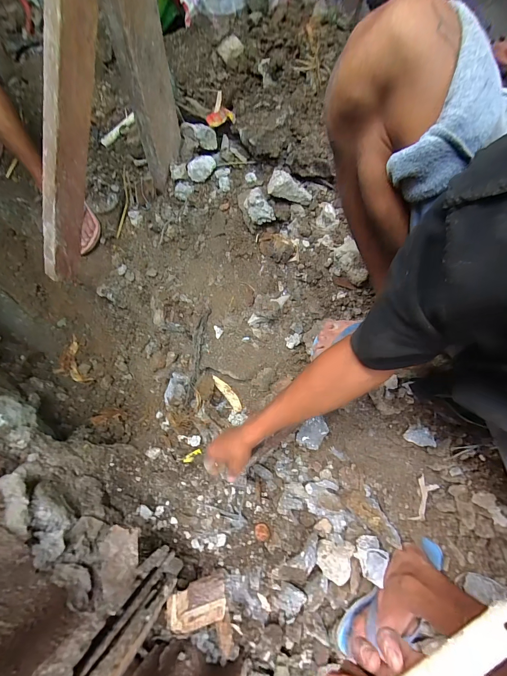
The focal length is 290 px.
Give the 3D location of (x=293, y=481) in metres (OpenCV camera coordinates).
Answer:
(0.089, 0.314, 0.645)

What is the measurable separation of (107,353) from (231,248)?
1.865 ft

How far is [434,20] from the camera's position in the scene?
234mm

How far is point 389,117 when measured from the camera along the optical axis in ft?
0.926

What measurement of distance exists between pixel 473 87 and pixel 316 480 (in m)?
0.656

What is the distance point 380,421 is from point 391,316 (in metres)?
0.371

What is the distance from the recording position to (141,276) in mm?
808

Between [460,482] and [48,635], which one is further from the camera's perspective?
[460,482]

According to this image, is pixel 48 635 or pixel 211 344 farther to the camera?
pixel 211 344

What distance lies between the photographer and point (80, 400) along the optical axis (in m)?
0.891

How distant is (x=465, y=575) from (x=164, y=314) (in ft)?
2.705

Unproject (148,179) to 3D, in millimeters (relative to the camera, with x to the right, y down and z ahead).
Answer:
(-271, -408, 758)

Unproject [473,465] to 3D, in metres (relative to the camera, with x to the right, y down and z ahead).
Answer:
(0.399, 0.231, 0.533)

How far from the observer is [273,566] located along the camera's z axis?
0.586m

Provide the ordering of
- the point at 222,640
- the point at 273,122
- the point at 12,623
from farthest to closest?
the point at 273,122, the point at 222,640, the point at 12,623

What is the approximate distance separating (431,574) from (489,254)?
569 millimetres

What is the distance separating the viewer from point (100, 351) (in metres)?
1.022

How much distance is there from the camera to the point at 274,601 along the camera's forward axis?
0.581 meters

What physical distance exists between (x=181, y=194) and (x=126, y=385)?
58.3 cm

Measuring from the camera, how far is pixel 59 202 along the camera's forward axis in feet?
1.998

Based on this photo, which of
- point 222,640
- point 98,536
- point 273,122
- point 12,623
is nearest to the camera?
point 12,623

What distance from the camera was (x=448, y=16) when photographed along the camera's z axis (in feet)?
0.768
